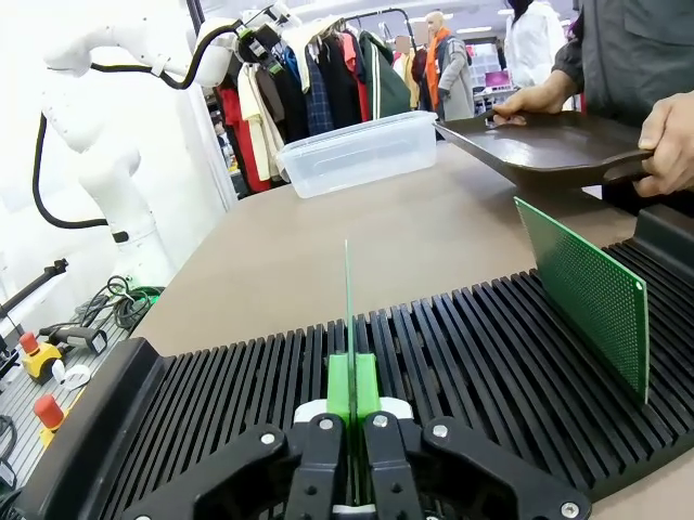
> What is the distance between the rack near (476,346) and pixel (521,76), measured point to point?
2.42 meters
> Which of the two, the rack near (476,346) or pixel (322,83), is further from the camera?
Pixel (322,83)
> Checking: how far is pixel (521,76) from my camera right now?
2.05 meters
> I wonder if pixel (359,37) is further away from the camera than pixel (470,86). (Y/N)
N
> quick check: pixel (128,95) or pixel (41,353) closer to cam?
Pixel (41,353)
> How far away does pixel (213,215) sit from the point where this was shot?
1.92 meters
